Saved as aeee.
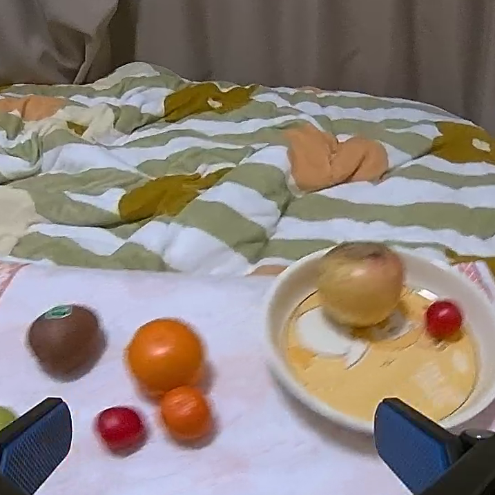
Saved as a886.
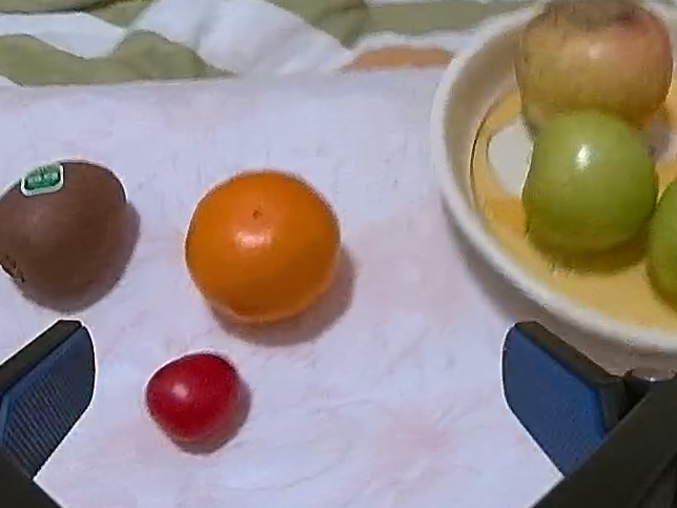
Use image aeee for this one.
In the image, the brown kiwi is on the left.
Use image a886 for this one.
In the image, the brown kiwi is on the left.
